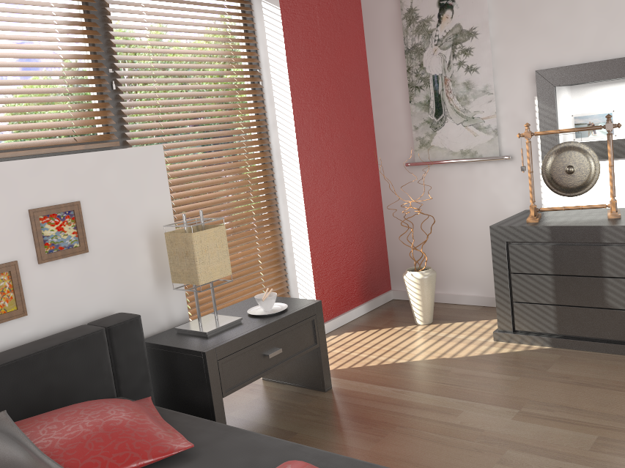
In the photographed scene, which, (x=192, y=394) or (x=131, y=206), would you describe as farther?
(x=131, y=206)

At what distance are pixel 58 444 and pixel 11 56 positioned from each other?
1582mm

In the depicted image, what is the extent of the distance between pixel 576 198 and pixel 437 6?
4.51 feet

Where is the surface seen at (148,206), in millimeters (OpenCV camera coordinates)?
(-690, -118, 2763)

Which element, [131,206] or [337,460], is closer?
[337,460]

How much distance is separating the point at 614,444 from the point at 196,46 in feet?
8.46

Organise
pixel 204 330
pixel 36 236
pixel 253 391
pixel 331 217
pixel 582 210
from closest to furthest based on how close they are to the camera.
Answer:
pixel 36 236, pixel 204 330, pixel 253 391, pixel 582 210, pixel 331 217

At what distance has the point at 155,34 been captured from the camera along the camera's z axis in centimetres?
314

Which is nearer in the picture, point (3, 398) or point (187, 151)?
point (3, 398)

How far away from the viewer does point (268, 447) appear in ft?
6.11

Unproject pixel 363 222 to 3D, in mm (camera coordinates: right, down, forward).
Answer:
(330, -75, 4158)

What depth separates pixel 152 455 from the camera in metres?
1.81

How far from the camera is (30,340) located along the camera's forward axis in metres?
2.38

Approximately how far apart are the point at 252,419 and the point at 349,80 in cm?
219

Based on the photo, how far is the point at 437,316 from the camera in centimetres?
389

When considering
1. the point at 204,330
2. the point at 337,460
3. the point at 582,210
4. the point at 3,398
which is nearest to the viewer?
the point at 337,460

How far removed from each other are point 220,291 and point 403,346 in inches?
39.8

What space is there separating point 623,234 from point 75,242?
7.64 feet

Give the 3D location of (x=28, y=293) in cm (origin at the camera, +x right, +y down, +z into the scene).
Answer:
(-101, 21, 237)

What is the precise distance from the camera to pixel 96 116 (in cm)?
287

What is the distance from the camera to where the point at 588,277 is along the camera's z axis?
3.01 metres

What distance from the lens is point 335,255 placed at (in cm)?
393

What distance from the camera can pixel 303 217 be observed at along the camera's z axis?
3.72 meters
